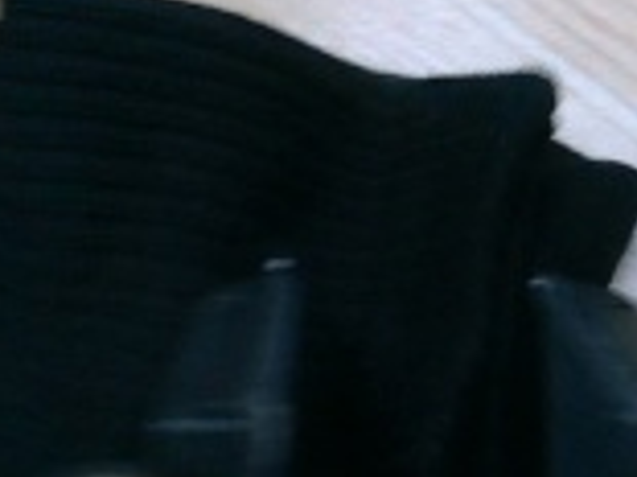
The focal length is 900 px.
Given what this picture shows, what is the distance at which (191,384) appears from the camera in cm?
7.5

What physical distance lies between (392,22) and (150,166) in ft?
0.195

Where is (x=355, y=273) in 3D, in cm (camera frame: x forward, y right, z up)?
(9.9, 0.4, -0.4)

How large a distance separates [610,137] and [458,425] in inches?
2.34

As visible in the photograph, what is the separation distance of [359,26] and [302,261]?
5.7 cm

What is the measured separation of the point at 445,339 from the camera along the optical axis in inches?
3.66

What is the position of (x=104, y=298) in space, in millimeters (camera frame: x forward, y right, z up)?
(97, -23, -7)

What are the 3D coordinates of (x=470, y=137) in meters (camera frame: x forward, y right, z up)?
(0.101, 0.017, 0.011)

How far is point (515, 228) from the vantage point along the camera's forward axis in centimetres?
9.7

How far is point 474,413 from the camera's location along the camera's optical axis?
89 millimetres

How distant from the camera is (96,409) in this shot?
92mm

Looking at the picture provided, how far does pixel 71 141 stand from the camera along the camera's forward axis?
0.330ft

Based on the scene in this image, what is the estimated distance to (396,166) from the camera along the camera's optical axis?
104mm

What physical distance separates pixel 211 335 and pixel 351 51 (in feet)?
0.234

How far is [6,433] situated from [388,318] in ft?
0.137

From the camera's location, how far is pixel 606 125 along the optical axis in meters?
0.130

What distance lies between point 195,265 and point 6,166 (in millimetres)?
24

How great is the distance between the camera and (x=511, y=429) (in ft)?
0.296
